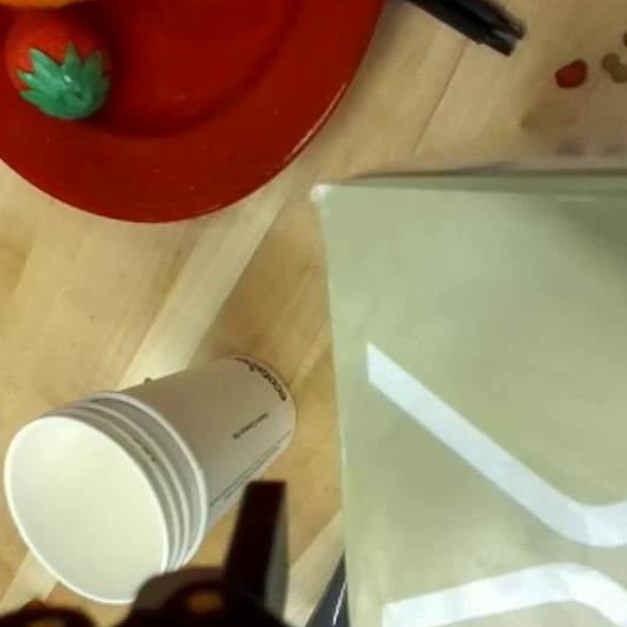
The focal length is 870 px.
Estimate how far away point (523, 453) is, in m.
0.191
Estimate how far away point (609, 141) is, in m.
0.238
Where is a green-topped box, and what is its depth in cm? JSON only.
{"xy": [624, 293], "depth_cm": 16.9}
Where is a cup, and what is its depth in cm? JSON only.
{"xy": [133, 463], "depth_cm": 31.4}
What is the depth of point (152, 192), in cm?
38.3
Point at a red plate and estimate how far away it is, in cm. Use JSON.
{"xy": [233, 62], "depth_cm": 36.1}
